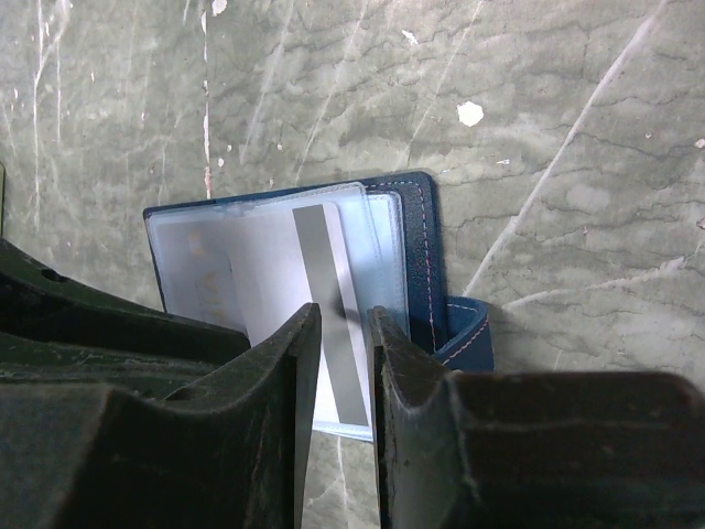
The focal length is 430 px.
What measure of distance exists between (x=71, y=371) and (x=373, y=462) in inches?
4.61

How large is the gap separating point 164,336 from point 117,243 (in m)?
0.109

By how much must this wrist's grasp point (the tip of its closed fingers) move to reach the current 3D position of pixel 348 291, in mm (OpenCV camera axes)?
(-1, -6, 6)

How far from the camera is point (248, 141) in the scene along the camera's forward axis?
176 mm

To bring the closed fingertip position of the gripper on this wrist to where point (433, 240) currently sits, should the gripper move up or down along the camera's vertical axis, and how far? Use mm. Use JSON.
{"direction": "up", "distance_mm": 23}

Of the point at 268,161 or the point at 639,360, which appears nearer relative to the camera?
the point at 639,360

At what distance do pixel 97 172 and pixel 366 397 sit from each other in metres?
0.204

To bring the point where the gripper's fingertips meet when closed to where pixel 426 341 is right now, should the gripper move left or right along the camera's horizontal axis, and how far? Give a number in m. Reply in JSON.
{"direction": "right", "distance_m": 0.025}

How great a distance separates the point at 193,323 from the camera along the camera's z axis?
0.182 meters

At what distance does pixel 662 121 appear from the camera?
10.0 centimetres

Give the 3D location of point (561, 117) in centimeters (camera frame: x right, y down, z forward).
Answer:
(5.2, -3.7, 11.2)

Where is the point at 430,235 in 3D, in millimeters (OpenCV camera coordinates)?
(22, -8, 138)

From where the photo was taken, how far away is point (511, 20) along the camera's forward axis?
113mm

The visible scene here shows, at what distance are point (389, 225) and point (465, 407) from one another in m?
0.113

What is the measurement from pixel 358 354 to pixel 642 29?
0.412ft

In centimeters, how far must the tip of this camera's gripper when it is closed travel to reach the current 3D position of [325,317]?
1.7

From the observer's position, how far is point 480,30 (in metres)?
0.118

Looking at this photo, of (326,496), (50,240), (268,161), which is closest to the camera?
(268,161)

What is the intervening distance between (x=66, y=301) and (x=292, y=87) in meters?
0.116

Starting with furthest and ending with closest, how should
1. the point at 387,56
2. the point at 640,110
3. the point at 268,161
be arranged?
the point at 268,161 > the point at 387,56 > the point at 640,110

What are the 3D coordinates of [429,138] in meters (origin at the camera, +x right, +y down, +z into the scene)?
(0.021, -0.038, 0.133)

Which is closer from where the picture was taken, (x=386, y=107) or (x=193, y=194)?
(x=386, y=107)

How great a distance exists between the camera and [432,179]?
5.34 inches

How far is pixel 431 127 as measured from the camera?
0.432ft

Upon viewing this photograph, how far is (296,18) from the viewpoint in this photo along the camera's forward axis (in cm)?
14.9

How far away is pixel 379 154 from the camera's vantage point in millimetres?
144

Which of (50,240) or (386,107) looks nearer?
(386,107)
